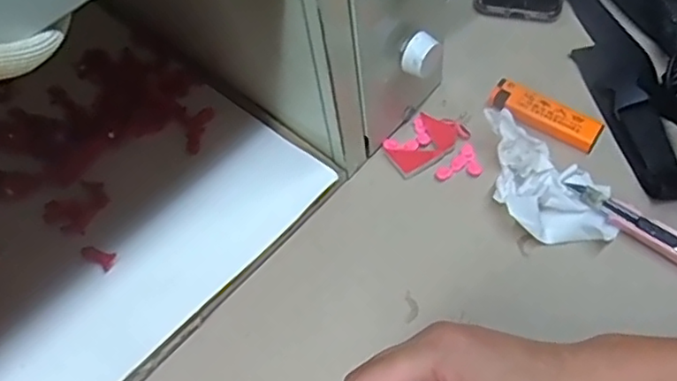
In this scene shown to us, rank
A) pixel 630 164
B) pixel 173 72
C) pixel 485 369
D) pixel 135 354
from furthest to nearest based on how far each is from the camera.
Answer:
pixel 173 72
pixel 630 164
pixel 135 354
pixel 485 369

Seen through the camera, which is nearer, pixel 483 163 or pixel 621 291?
pixel 621 291

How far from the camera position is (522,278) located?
15.25 inches

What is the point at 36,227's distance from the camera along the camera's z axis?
1.376 ft

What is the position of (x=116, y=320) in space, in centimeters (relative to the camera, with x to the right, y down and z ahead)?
(-12.4, 7.5, 38.5)

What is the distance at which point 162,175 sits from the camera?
17.08 inches

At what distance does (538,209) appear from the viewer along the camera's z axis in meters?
0.390

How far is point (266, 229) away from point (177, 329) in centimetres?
7.8

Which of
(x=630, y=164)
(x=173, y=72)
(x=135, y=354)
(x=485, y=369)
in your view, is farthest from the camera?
(x=173, y=72)

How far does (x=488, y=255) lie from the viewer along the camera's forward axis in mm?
396

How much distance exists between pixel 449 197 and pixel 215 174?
0.504 ft

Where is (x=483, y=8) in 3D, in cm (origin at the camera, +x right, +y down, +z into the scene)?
(11.8, -14.6, 50.7)

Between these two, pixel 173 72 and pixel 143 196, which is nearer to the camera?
pixel 143 196

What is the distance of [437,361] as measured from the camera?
0.877 feet

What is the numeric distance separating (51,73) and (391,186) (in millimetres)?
252

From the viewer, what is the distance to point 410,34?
1.280ft

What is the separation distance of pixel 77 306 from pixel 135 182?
0.085 meters

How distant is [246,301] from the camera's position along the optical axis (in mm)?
391

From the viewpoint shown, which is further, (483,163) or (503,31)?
(503,31)

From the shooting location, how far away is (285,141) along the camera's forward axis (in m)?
0.435

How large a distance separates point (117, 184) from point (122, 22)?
148 mm

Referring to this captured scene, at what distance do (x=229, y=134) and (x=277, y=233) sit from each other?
8.2cm

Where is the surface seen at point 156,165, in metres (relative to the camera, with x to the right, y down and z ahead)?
(-0.115, -0.016, 0.437)
